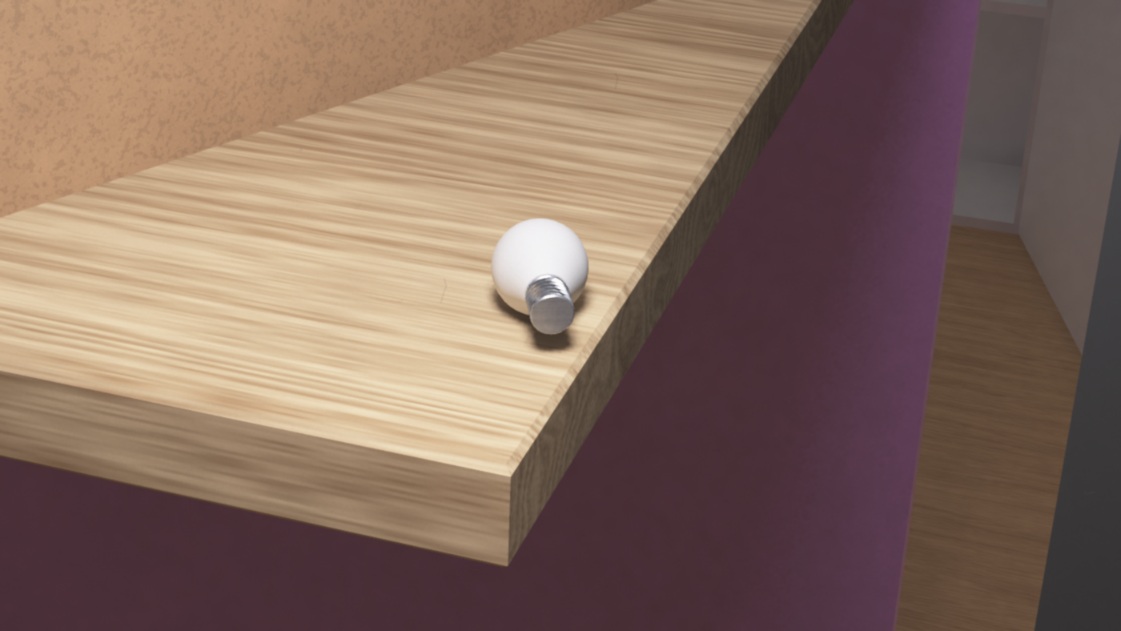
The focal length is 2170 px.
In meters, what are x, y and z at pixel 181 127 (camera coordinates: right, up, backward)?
(-0.117, 0.058, -0.668)

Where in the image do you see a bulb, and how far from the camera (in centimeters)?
(540, 272), 57.0 centimeters

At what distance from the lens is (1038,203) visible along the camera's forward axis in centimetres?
275.1

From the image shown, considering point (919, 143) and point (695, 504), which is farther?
point (695, 504)

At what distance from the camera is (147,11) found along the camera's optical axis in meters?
0.642

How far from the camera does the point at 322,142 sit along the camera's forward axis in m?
0.687

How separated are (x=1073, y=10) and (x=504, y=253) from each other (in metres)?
2.156

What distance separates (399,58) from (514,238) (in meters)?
0.167

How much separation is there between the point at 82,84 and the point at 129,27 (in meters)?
0.022

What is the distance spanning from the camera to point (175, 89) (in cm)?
66.1

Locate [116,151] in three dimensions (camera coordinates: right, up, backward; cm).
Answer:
(-13.3, 4.9, -65.3)

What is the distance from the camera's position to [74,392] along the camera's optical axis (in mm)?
552

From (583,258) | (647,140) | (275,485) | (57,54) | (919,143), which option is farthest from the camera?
(919,143)

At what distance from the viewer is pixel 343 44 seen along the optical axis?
705 mm

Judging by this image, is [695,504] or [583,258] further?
[695,504]

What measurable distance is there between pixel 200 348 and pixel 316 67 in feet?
0.528

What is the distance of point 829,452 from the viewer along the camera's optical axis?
1.485 m

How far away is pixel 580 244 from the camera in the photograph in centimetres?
58.3
